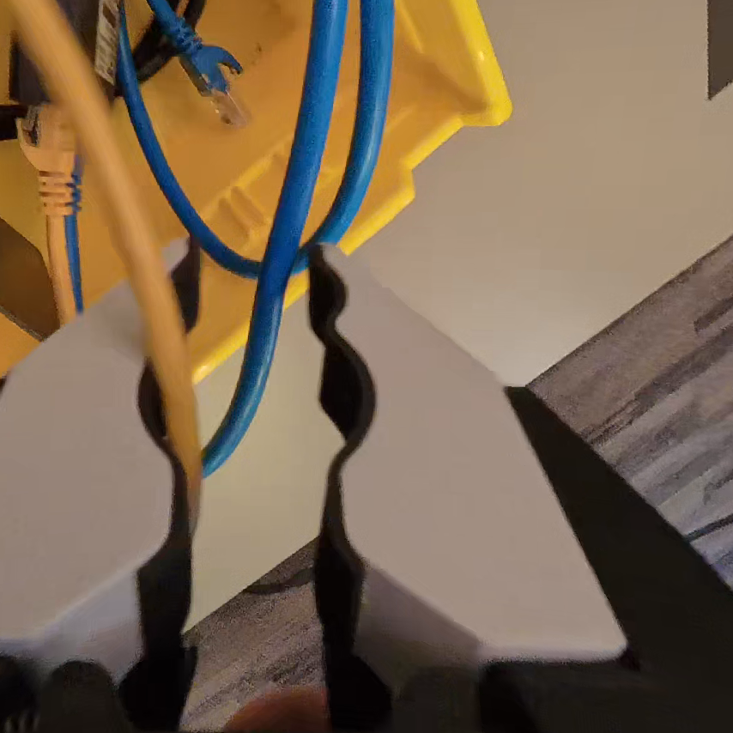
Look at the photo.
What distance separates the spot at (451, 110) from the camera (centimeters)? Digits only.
19.9
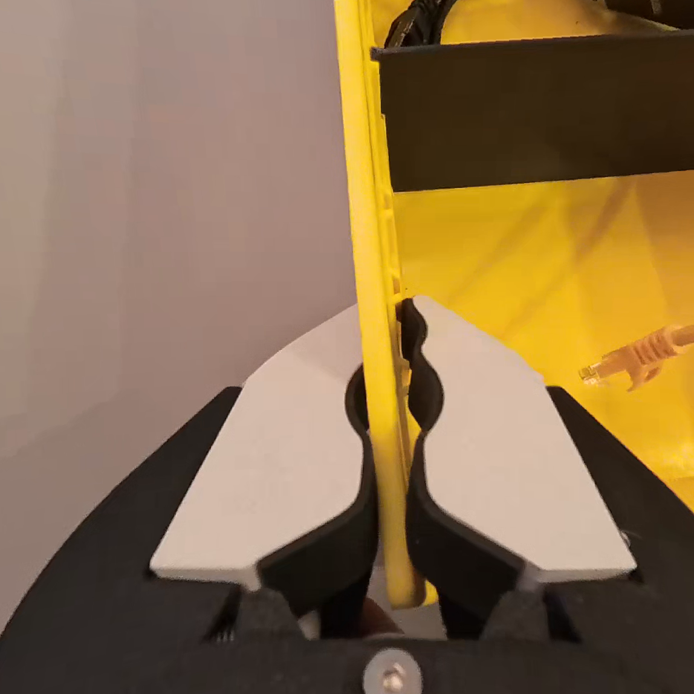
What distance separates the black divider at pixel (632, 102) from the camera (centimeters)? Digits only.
15.8
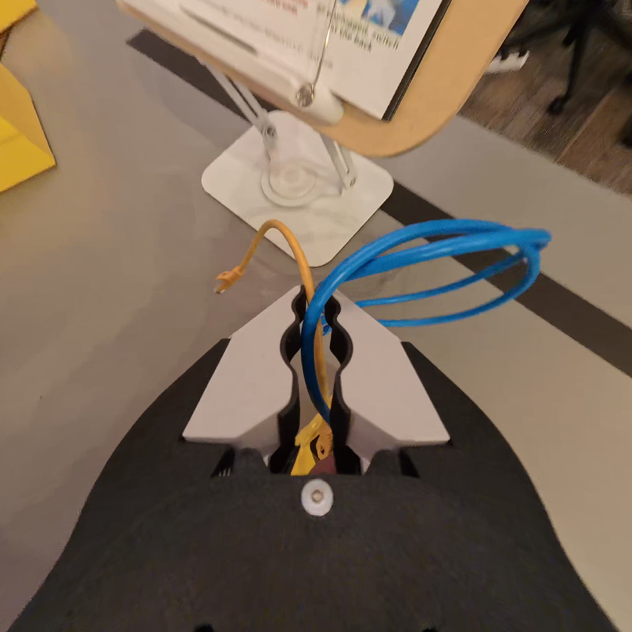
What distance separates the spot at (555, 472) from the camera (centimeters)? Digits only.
24.3
